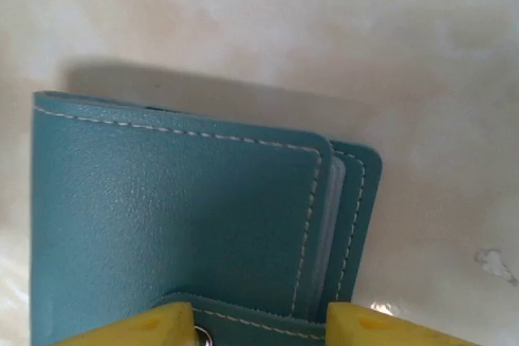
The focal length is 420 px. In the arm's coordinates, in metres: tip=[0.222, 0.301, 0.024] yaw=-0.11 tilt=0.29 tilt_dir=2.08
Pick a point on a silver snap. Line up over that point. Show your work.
Silver snap: at (202, 343)
Where the gripper would land: (261, 321)
Error right in the image: about -0.013 m
Error up in the image: about -0.007 m
Image right, in the arm's axes = (cos(yaw), sin(yaw)) = (cos(-0.11), sin(-0.11)) = (0.994, -0.110)
Image up, in the arm's axes = (-sin(yaw), cos(yaw)) = (0.110, 0.994)
Move = error right * image right + error up * image up = -0.013 * (0.994, -0.110) + (-0.007) * (0.110, 0.994) = (-0.014, -0.006) m
Goal = tip + move = (0.222, 0.301) + (-0.014, -0.006) = (0.208, 0.295) m
Length of the move = sqrt((-0.014)^2 + (-0.006)^2) = 0.015 m
Lined up before moving (within 0.02 m)? 0.015 < 0.02, so yes
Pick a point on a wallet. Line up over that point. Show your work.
Wallet: at (235, 219)
Where the gripper would land: (261, 321)
Error right in the image: about -0.006 m
Error up in the image: about 0.024 m
Image right, in the arm's axes = (cos(yaw), sin(yaw)) = (cos(-0.11), sin(-0.11)) = (0.994, -0.110)
Image up, in the arm's axes = (-sin(yaw), cos(yaw)) = (0.110, 0.994)
Move = error right * image right + error up * image up = -0.006 * (0.994, -0.110) + 0.024 * (0.110, 0.994) = (-0.003, 0.025) m
Goal = tip + move = (0.222, 0.301) + (-0.003, 0.025) = (0.219, 0.326) m
Length of the move = sqrt((-0.003)^2 + 0.025^2) = 0.025 m
Lined up before moving (within 0.02 m)? 0.025 >= 0.02, so no
